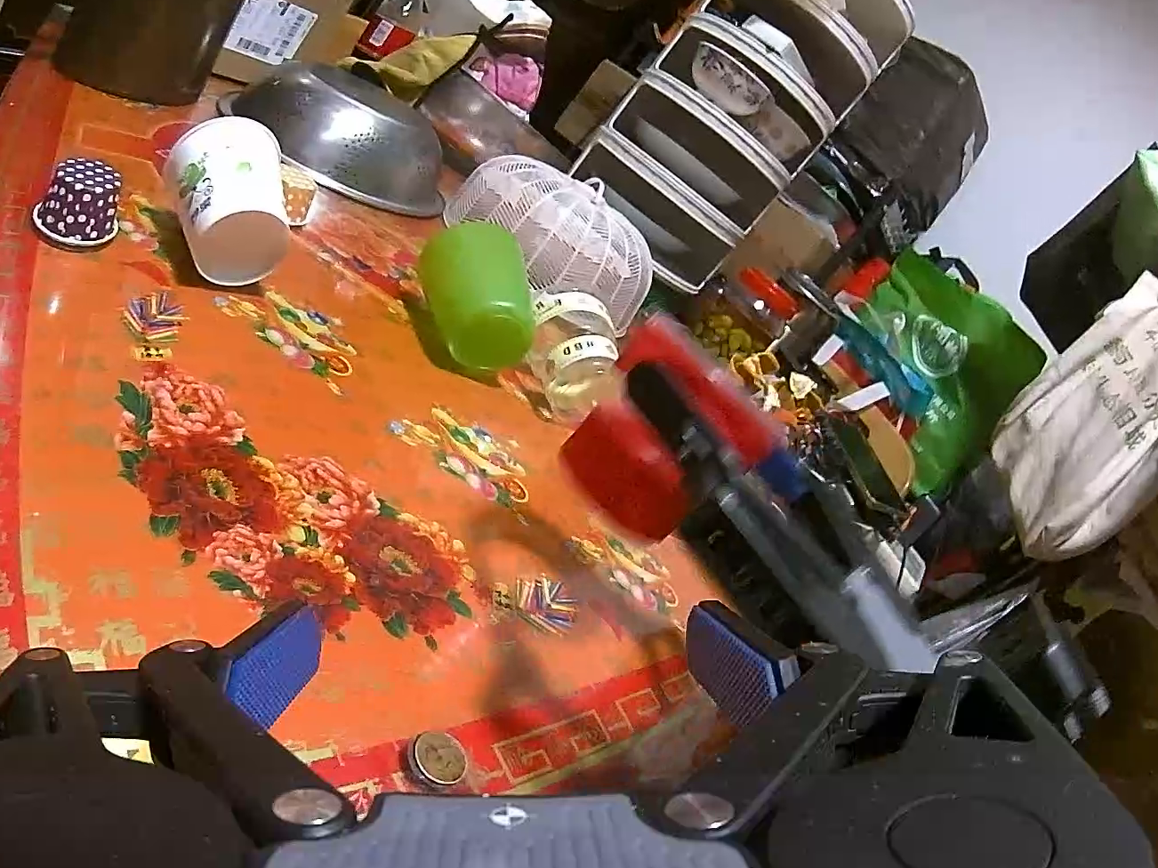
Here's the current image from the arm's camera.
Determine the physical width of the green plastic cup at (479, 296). 6.5 centimetres, roughly.
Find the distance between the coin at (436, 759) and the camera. Around 19.8 centimetres.
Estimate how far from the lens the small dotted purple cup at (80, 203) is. Looks like 25.4 centimetres.
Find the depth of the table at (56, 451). That's 19.4 centimetres.
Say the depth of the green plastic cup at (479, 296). 38.3 centimetres from the camera.
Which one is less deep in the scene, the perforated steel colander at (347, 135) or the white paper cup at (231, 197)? The white paper cup is nearer the lens.
